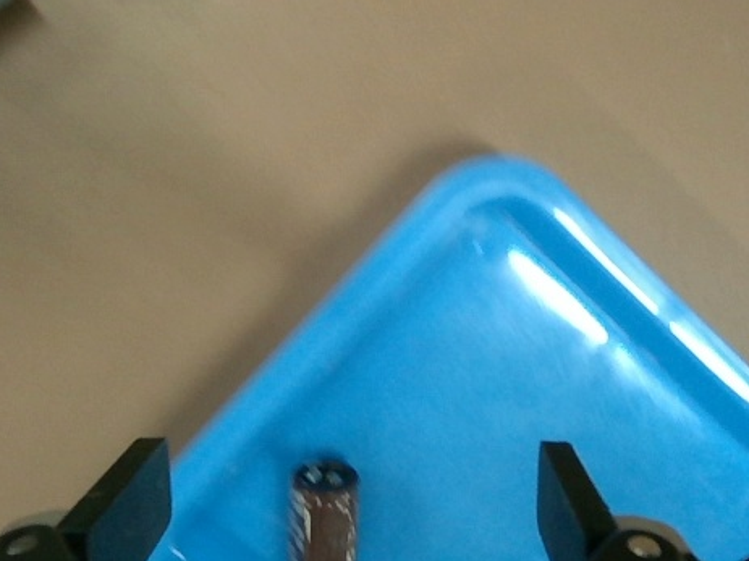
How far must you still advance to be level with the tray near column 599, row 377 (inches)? 4.8
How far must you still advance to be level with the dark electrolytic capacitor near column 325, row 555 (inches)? 3.8
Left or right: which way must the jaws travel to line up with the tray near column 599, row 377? right
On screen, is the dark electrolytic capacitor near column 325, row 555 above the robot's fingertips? no
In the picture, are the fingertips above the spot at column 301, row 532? yes
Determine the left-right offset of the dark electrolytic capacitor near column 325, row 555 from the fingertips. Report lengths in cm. left by 1.9
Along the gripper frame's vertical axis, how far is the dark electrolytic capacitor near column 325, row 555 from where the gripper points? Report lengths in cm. down by 8.3
